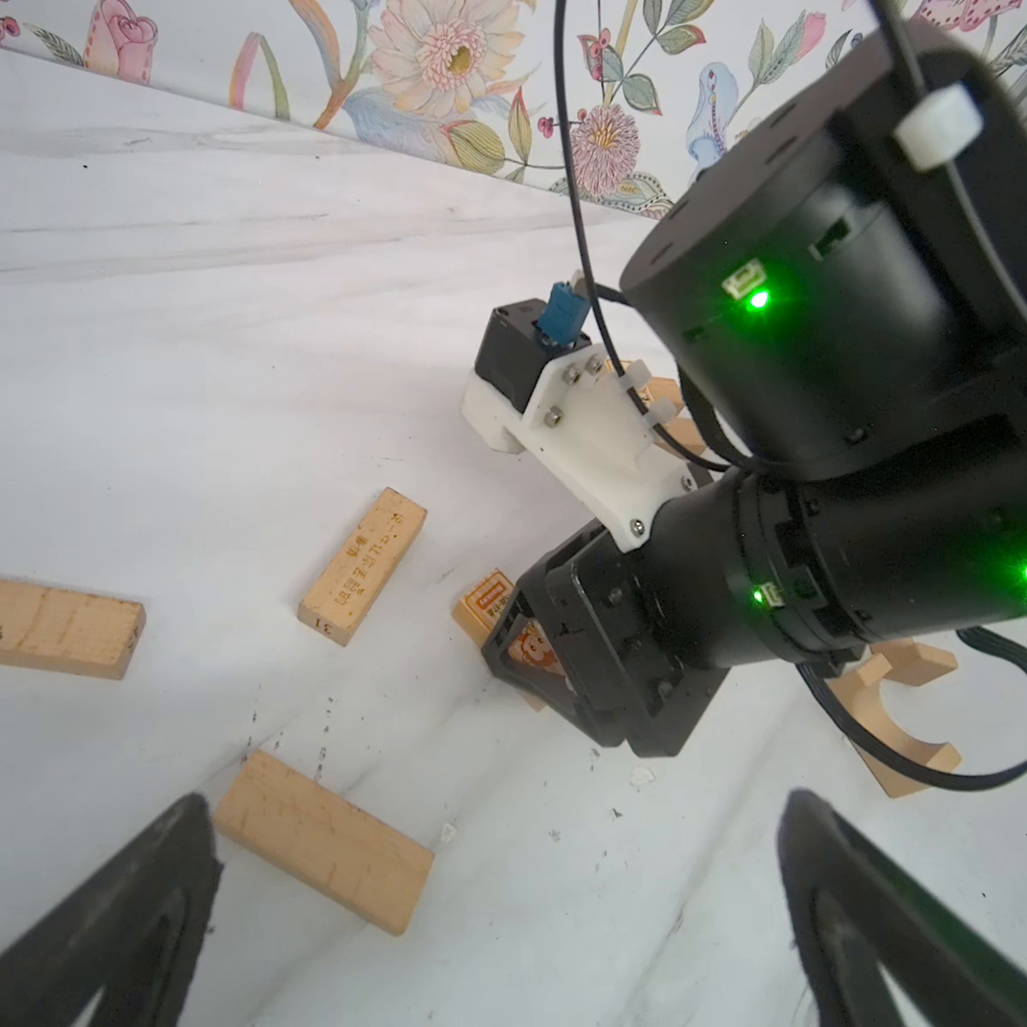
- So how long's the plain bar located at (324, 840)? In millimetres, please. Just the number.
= 75
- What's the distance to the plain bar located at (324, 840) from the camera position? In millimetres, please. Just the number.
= 201
